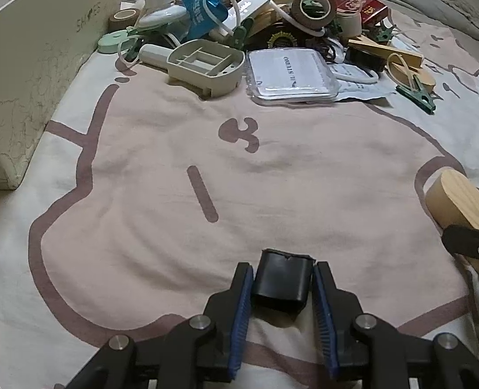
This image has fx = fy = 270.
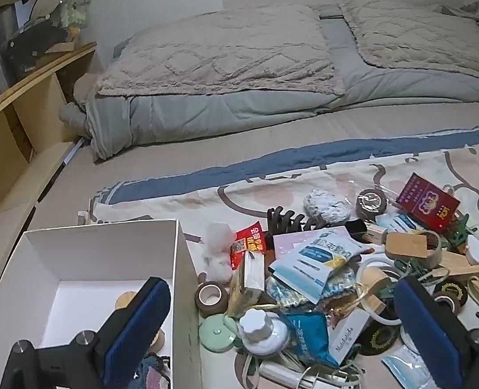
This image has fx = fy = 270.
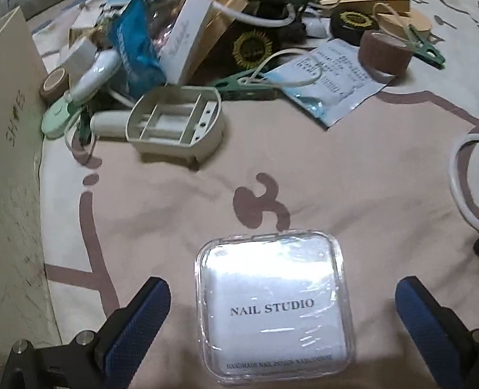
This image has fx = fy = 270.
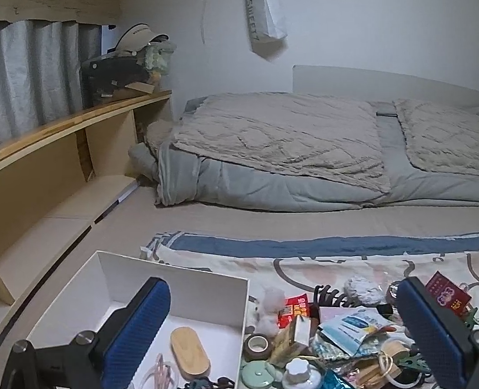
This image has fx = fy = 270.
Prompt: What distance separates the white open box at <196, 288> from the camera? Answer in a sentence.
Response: The white open box at <196, 288> is at a depth of 36.5 cm.

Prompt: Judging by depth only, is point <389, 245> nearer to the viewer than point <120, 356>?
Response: no

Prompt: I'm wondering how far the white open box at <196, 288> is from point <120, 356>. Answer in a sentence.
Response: As the crow flies, point <120, 356> to the white open box at <196, 288> is 31.0 cm.

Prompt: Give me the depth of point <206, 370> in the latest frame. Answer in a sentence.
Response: From the lens, point <206, 370> in the latest frame is about 29.8 cm away.

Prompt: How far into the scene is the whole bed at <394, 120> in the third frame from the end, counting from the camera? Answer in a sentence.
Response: The distance from the camera to the whole bed at <394, 120> in the third frame from the end is 56.6 cm.

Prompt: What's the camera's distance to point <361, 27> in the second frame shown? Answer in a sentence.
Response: Relative to the camera, point <361, 27> in the second frame shown sits at a depth of 66.3 cm.

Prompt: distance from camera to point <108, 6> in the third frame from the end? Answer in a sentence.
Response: Looking through the camera, point <108, 6> in the third frame from the end is about 75.5 cm away.

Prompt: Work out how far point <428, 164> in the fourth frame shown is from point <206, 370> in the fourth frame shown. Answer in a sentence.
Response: The vector from point <428, 164> in the fourth frame shown to point <206, 370> in the fourth frame shown has a length of 81.4 cm.

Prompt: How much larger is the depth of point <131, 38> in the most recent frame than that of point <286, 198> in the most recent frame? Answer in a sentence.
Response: The distance from the camera to point <131, 38> in the most recent frame minus the distance to point <286, 198> in the most recent frame comes out to 11.8 cm.

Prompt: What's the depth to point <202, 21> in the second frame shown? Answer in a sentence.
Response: From the lens, point <202, 21> in the second frame shown is about 73.2 cm away.

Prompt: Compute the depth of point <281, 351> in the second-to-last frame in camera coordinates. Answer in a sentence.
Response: Looking through the camera, point <281, 351> in the second-to-last frame is about 11.0 cm away.

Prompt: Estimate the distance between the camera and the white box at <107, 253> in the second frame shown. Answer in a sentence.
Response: In camera coordinates, the white box at <107, 253> in the second frame shown has a depth of 31.0 cm.

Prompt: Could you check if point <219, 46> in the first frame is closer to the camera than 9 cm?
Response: no

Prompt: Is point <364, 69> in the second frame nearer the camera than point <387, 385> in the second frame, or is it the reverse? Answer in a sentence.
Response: Looking at point <364, 69> in the second frame and point <387, 385> in the second frame, the camera sits closer to point <387, 385> in the second frame.

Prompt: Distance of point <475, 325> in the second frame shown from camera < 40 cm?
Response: yes

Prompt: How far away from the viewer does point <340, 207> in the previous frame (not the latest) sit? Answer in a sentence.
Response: Measured from the camera, point <340, 207> in the previous frame (not the latest) is 13.4 cm away.

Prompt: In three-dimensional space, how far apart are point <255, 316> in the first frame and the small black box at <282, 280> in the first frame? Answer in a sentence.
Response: In the real scene, point <255, 316> in the first frame and the small black box at <282, 280> in the first frame are separated by 2.2 cm, point to point.

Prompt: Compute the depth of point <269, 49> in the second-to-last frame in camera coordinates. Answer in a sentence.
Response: The camera is separated from point <269, 49> in the second-to-last frame by 17.5 cm.

